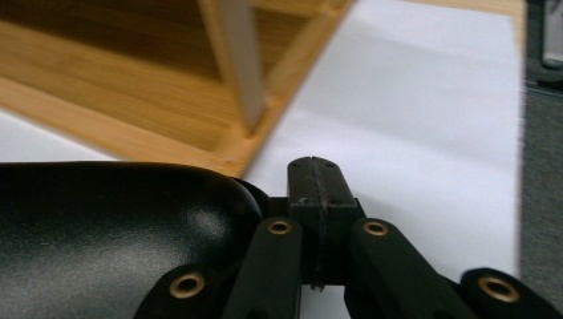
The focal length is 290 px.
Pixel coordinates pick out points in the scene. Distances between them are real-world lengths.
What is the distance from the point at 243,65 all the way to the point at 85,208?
0.08 meters

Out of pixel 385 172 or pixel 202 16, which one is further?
pixel 202 16

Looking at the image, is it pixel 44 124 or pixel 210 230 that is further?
pixel 44 124

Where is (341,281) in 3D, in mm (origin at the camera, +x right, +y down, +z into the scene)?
(17, 34, 80)

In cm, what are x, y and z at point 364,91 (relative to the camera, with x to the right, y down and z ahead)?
(5.3, -4.3, 18.2)

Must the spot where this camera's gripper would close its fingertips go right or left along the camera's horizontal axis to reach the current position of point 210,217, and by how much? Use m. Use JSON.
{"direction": "left", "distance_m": 0.028}

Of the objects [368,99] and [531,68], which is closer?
[368,99]

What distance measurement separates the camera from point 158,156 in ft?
0.50

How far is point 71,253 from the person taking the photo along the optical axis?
0.09 m

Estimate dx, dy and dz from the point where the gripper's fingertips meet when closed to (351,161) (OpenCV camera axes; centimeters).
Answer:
(2.8, -0.5, 4.0)

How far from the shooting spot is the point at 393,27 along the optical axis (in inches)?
8.60

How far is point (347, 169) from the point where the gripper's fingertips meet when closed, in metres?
0.04

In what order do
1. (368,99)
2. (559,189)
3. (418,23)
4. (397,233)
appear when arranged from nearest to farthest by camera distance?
(397,233) < (368,99) < (418,23) < (559,189)

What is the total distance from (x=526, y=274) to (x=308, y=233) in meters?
0.93

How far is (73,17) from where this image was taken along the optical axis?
9.98 inches

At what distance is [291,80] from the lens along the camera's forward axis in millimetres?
178

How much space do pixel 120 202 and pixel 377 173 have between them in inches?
4.55

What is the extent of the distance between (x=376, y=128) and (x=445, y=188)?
4.7 cm

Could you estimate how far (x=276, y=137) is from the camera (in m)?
0.16

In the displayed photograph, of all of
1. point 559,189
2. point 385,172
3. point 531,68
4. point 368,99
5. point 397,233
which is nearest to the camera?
point 397,233

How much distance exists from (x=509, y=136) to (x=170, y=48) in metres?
0.22

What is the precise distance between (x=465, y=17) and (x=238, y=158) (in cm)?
20.8

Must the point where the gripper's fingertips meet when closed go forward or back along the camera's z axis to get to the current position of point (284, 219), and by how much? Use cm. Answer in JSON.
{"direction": "back", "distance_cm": 3.8}

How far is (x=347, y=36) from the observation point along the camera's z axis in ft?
0.70

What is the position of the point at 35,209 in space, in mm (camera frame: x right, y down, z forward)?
(-85, 17, 99)

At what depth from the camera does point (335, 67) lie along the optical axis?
0.20 meters

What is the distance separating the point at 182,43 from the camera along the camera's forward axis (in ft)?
0.71
